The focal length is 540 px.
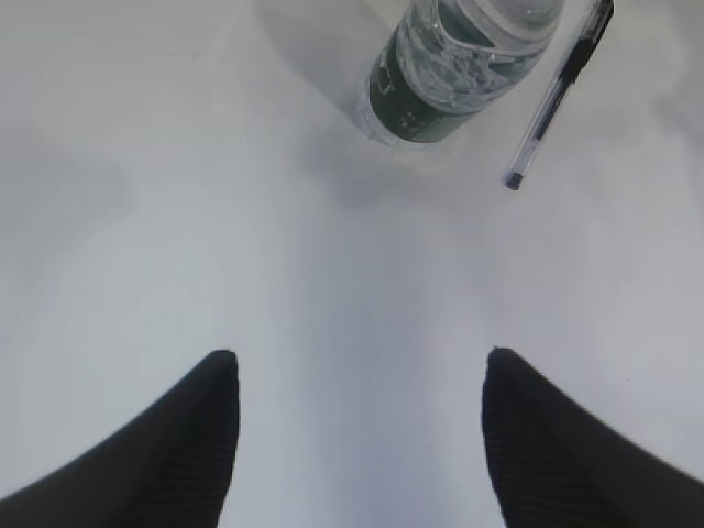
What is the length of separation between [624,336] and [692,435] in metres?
0.083

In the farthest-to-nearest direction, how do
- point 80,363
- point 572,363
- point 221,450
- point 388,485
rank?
point 572,363
point 388,485
point 80,363
point 221,450

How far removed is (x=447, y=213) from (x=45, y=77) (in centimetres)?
24.3

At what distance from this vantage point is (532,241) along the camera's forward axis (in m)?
0.352

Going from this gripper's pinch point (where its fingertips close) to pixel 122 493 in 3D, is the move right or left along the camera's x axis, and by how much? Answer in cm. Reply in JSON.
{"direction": "left", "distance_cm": 3.1}

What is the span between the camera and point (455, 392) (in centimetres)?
33.1

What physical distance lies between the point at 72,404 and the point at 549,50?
36.1 cm

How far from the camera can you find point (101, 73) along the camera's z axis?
12.04 inches

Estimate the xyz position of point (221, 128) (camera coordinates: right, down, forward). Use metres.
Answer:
(-0.076, -0.069, 0.317)

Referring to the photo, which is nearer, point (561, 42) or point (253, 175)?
point (253, 175)

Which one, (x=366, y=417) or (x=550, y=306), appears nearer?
(x=366, y=417)

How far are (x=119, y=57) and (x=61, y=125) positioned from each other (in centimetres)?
5.0

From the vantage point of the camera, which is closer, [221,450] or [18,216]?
[221,450]

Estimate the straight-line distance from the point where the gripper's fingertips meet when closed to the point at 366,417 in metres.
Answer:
0.210

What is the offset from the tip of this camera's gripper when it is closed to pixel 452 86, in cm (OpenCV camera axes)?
(4.2, -10.2, 11.9)

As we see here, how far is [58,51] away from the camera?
30.2 centimetres

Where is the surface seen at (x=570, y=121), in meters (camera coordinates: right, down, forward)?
(0.146, -0.083, 0.365)

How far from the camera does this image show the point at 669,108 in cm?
38.2

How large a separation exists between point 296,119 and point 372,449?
200 millimetres

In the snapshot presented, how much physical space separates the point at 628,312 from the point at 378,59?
234 mm

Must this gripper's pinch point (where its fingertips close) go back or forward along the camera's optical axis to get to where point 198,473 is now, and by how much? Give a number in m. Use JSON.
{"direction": "back", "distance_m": 0.027}

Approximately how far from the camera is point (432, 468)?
0.324m

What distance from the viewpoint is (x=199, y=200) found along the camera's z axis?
0.310 m

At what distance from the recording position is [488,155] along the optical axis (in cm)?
35.1

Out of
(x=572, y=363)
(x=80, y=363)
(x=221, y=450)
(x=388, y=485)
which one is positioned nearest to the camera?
(x=221, y=450)

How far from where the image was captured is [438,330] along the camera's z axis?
0.333 metres

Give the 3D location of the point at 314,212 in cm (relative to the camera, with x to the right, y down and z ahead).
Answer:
(-2.3, -2.0, 32.3)
